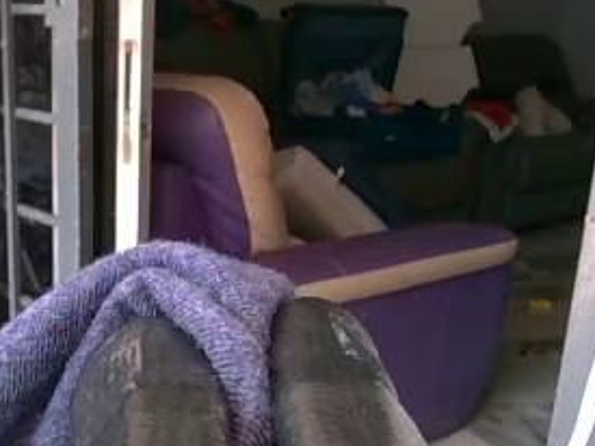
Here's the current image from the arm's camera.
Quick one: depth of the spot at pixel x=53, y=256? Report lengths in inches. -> 47.6 inches.
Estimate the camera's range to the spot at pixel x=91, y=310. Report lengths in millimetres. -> 94 millimetres.
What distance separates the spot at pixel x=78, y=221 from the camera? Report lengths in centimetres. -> 114.8 centimetres.
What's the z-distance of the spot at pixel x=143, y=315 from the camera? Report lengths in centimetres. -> 9.0 centimetres.
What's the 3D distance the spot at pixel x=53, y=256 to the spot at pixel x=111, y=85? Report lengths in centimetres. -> 25.4 centimetres.
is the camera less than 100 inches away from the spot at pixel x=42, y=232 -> Yes.
